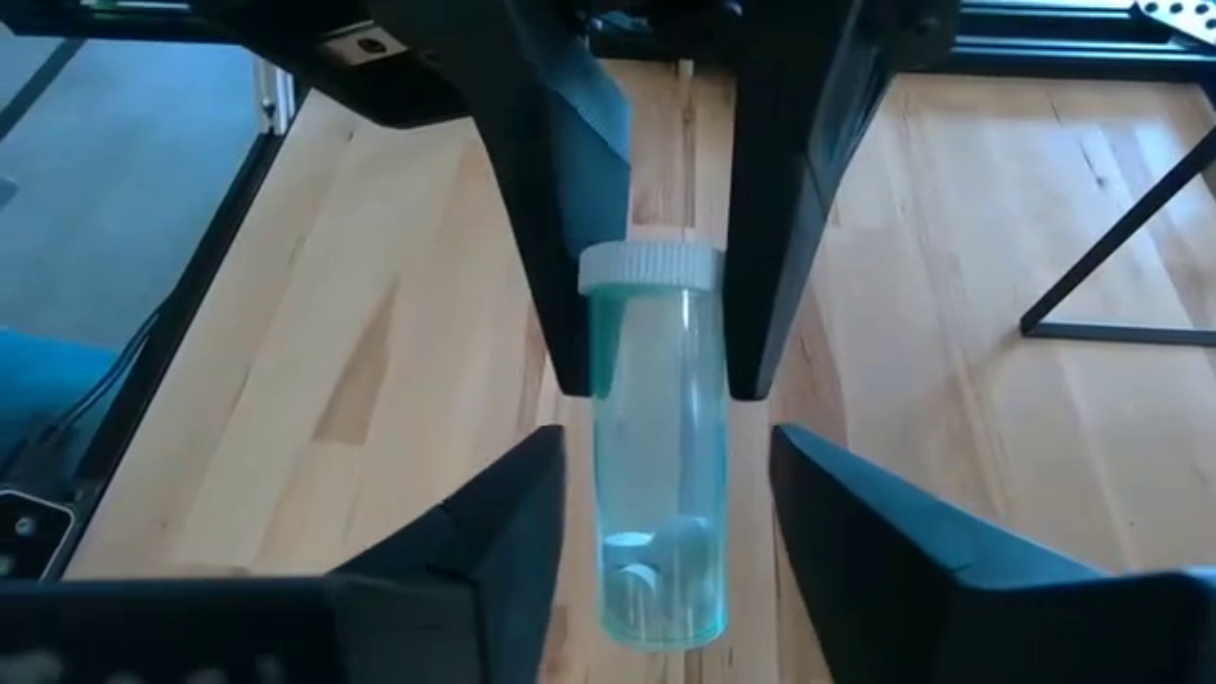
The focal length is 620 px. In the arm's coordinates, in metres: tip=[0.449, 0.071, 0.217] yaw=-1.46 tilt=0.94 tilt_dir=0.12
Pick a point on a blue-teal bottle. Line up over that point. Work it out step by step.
Blue-teal bottle: at (648, 282)
Spot straight below the gripper: (678, 447)
Gap right in the image ~ -0.005 m
Gap up in the image ~ 0.017 m
Image right, in the arm's axes = (cos(yaw), sin(yaw)) = (cos(-1.46), sin(-1.46)) = (0.111, -0.994)
Image up, in the arm's axes = (-sin(yaw), cos(yaw)) = (0.994, 0.111)
Move = gap right * image right + gap up * image up = -0.005 * (0.111, -0.994) + 0.017 * (0.994, 0.111) = (0.016, 0.007) m
Target = tip + move = (0.449, 0.071) + (0.016, 0.007) = (0.465, 0.078) m
Length of the move = sqrt(0.016**2 + 0.007**2) = 0.017 m
Lined up already (within 0.02 m)? 0.017 < 0.02, so yes
